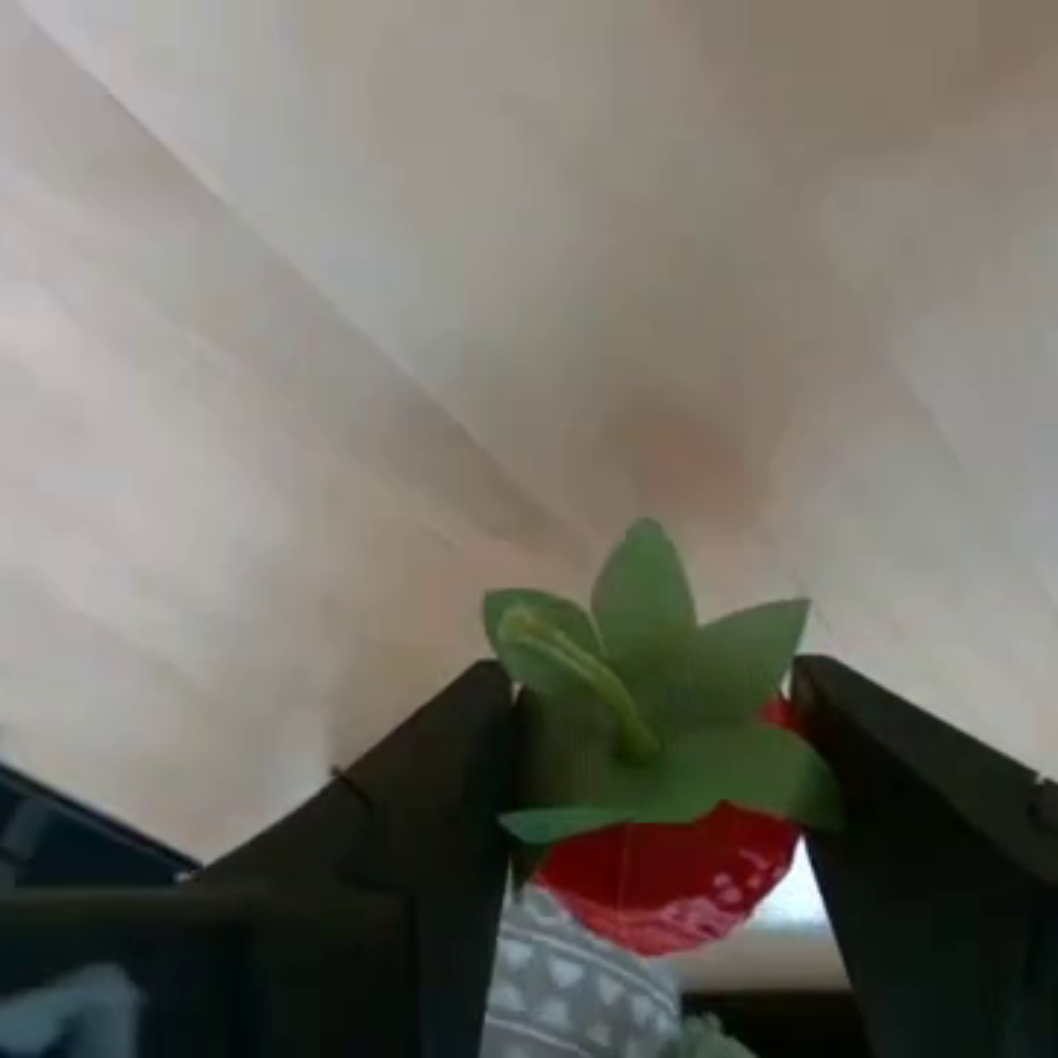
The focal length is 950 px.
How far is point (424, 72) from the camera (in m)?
0.08
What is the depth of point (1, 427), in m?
0.13
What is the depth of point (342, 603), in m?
0.15
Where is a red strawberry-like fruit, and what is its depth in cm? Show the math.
Location: (662, 883)
Opposite edges: (569, 905), (790, 859)
Span in pixels = sqrt((790 - 569)^2 + (905 - 859)^2) = 226 px
Real span: about 2.1 cm
Distance = focal length * real span / span in pixels = 950 * 2.1 / 226 = 8.8 cm
